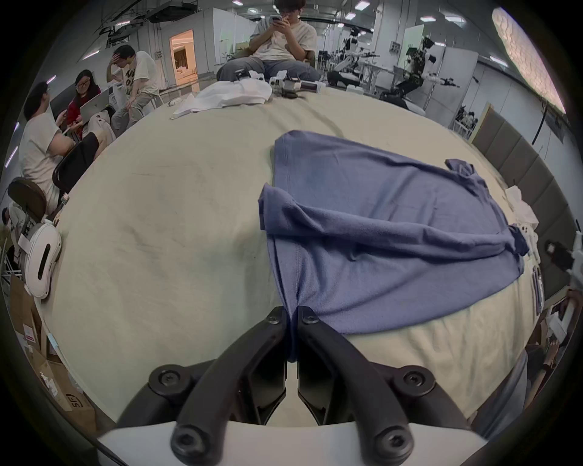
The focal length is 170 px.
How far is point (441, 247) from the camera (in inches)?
6.73

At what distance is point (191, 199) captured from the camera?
0.204 m

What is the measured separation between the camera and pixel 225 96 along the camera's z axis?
1.296ft

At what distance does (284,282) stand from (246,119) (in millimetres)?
388

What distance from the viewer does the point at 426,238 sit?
0.566ft

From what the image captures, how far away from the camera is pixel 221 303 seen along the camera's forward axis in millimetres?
142

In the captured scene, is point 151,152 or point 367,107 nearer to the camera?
point 151,152

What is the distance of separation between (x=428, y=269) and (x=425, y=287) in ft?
0.082

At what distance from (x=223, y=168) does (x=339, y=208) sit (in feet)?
0.589

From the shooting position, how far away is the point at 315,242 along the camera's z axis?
169 mm

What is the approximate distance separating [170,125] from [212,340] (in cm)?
56.7

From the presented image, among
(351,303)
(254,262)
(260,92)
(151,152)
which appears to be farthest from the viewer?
(260,92)

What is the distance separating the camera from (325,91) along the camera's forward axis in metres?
0.589

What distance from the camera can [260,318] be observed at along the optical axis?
13.9 centimetres

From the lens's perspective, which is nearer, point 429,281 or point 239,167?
point 429,281

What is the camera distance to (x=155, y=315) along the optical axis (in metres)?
0.126

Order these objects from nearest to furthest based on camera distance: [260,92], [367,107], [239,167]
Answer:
[239,167]
[260,92]
[367,107]

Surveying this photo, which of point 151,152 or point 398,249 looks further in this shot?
point 151,152

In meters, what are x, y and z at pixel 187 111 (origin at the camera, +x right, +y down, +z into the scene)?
(-0.335, -0.393, 0.395)

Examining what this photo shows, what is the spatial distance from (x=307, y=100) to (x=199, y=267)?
58.7 cm

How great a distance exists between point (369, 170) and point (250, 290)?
245 millimetres

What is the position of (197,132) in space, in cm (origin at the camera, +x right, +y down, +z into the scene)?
(-21.5, -23.1, 31.2)

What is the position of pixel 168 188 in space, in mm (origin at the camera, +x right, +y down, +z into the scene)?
(-189, -69, 215)
